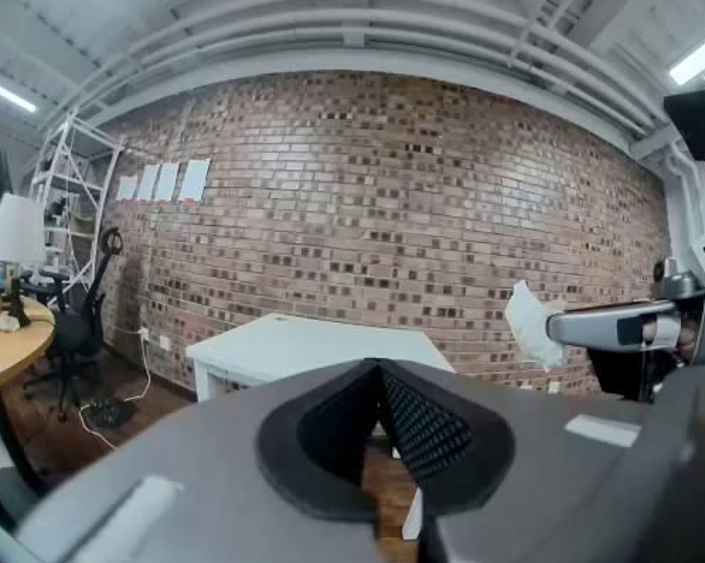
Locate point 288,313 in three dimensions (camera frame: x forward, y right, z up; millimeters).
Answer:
(1137, -345, -174)

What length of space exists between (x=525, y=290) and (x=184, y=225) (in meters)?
1.664

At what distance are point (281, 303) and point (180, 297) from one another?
2.398 feet

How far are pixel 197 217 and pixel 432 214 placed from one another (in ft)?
4.675

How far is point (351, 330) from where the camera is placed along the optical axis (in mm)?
1002

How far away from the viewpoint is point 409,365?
104mm

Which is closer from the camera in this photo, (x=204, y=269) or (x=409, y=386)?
(x=409, y=386)

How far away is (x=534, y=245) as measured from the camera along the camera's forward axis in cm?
98.3

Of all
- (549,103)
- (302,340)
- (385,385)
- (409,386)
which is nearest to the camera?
(409,386)

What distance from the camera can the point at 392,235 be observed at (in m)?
1.066

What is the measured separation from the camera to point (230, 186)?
1144 mm

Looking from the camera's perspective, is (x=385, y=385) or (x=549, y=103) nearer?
(x=385, y=385)

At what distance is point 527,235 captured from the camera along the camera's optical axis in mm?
985

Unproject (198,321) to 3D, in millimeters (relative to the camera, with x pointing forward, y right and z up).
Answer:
(1200, -953, -270)

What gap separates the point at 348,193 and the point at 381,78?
0.878m

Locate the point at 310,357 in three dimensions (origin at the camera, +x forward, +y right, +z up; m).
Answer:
(0.664, -0.132, -0.239)

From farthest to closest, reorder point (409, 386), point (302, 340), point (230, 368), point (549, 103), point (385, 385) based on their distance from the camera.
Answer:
point (549, 103), point (302, 340), point (230, 368), point (385, 385), point (409, 386)

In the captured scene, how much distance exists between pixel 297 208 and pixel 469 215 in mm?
942

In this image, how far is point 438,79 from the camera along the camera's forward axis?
38.65 inches

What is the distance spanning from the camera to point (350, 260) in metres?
1.092

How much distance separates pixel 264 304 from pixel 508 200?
4.981 feet

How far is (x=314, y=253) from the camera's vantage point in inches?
43.64

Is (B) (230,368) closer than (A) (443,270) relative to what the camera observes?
Yes
